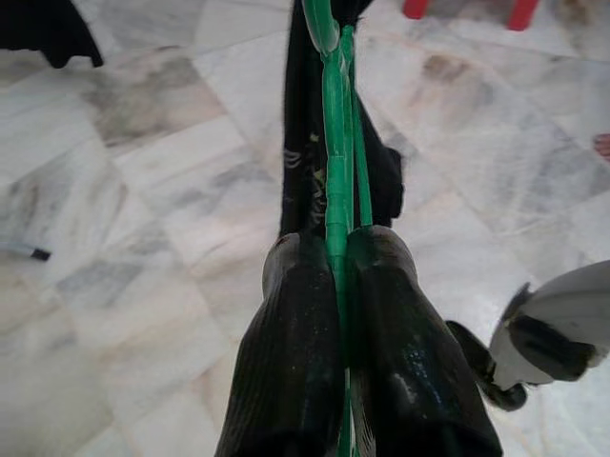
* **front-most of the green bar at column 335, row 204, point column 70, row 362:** green bar at column 335, row 204
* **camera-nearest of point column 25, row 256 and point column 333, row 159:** point column 333, row 159
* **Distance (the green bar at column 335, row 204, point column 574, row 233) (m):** 0.97
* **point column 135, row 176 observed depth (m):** 0.95
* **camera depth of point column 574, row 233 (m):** 0.87
